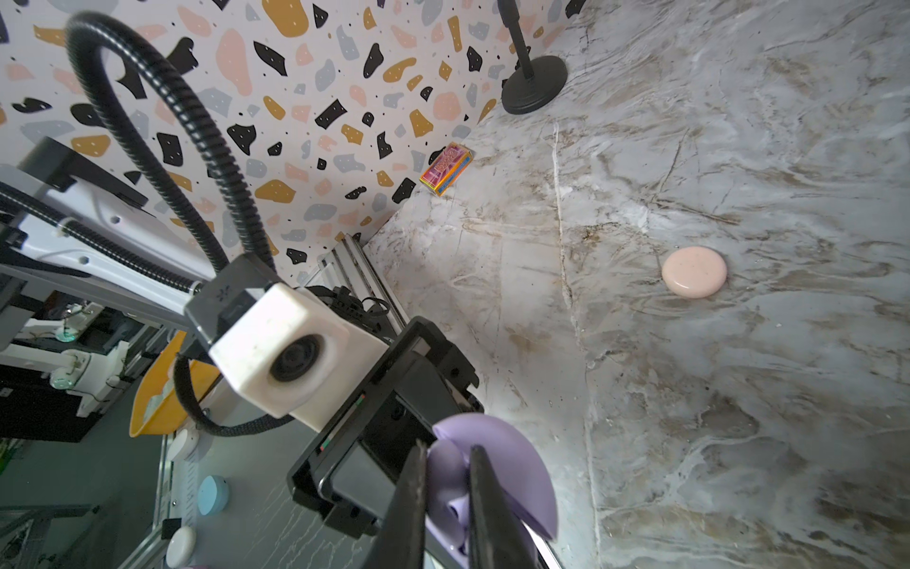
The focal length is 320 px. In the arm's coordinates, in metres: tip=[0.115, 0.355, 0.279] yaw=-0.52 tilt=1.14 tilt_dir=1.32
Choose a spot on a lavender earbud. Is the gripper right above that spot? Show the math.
Lavender earbud: at (444, 480)
Where the gripper would land: (444, 463)
Gap right in the picture ≈ 0.001 m
Gap up in the picture ≈ -0.004 m
Picture right, in the arm's axes = (cos(yaw), sin(yaw)) = (cos(-0.52), sin(-0.52)) = (0.868, -0.497)
Picture up, in the arm's axes = (-sin(yaw), cos(yaw)) = (0.497, 0.868)
Move = gap right × picture right + gap up × picture up = 0.001 × (0.868, -0.497) + (-0.004) × (0.497, 0.868) = (-0.001, -0.004) m
Goal = tip + move = (0.115, 0.355) + (-0.001, -0.004) = (0.114, 0.351) m
Distance to move = √((-0.001)² + (-0.004)²) = 0.004 m
Lined up (within 0.02 m)? 0.004 < 0.02, so yes
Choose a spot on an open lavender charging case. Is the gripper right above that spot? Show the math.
Open lavender charging case: at (514, 468)
Where the gripper would land: (444, 463)
Gap right in the picture ≈ 0.015 m
Gap up in the picture ≈ 0.000 m
Picture right, in the arm's axes = (cos(yaw), sin(yaw)) = (cos(-0.52), sin(-0.52)) = (0.868, -0.497)
Picture up, in the arm's axes = (-sin(yaw), cos(yaw)) = (0.497, 0.868)
Move = gap right × picture right + gap up × picture up = 0.015 × (0.868, -0.497) + 0.000 × (0.497, 0.868) = (0.013, -0.007) m
Goal = tip + move = (0.115, 0.355) + (0.013, -0.007) = (0.128, 0.348) m
Distance to move = √(0.013² + (-0.007)²) = 0.015 m
Lined up (within 0.02 m)? 0.015 < 0.02, so yes
